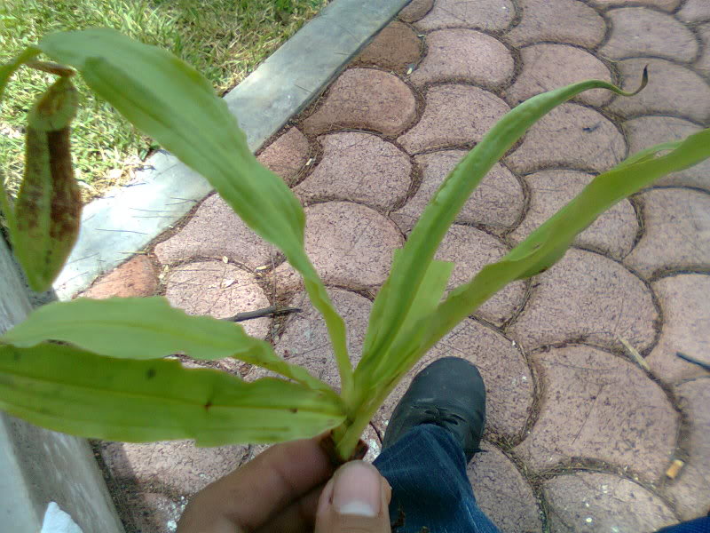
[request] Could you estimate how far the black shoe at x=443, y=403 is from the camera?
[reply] It's 0.869 m away.
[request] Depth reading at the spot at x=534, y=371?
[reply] Approximately 0.892 m.
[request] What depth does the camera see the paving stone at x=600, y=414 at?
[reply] Approximately 0.858 m.
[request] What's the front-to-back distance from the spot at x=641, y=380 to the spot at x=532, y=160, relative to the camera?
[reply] by 0.209 m
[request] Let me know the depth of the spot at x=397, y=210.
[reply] It's roughly 1.024 m from the lens.
